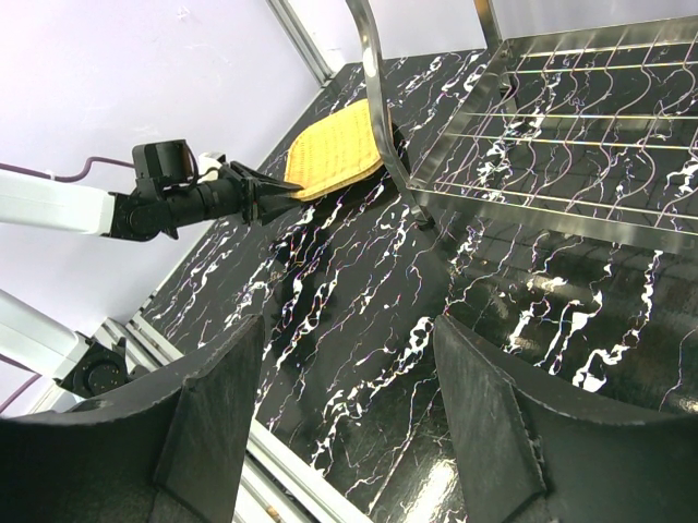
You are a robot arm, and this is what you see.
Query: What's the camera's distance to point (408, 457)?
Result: 15.9in
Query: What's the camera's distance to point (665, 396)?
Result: 13.2in
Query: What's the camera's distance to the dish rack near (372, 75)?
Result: 17.2in
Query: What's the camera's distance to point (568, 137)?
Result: 21.0in
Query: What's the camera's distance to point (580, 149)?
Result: 20.2in
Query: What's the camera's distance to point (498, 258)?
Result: 19.0in
